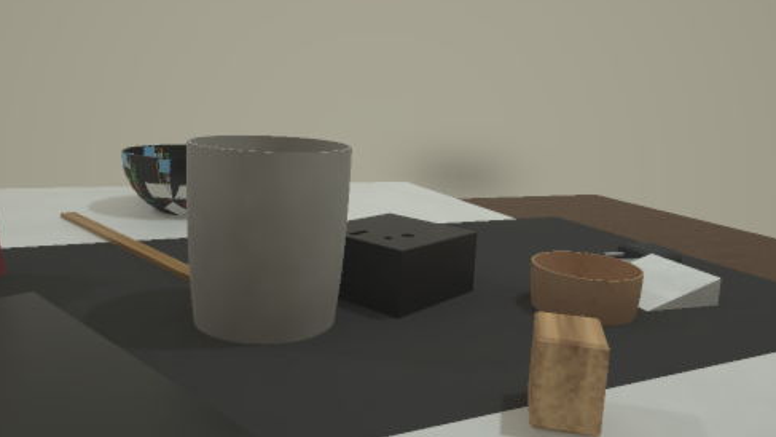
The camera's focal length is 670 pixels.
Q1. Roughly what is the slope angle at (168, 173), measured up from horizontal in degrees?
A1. 82

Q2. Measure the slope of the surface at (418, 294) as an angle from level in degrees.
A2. 90

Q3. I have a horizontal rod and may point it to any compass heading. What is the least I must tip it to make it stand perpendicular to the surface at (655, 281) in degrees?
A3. 73

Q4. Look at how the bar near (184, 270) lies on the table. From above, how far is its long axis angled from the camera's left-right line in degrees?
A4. 45

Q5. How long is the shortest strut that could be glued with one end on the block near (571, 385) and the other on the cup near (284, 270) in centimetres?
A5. 10.5

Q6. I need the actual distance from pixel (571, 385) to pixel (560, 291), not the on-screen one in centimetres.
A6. 13.3

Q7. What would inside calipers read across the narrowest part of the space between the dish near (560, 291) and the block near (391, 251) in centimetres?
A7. 3.5

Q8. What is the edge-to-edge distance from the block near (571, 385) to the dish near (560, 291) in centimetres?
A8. 9.6

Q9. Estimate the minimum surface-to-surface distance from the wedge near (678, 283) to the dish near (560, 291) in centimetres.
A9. 0.7

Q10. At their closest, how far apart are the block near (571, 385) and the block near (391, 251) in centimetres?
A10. 9.7

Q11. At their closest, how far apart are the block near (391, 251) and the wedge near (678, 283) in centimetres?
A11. 8.9

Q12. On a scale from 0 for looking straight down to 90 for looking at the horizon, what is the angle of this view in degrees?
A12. 78

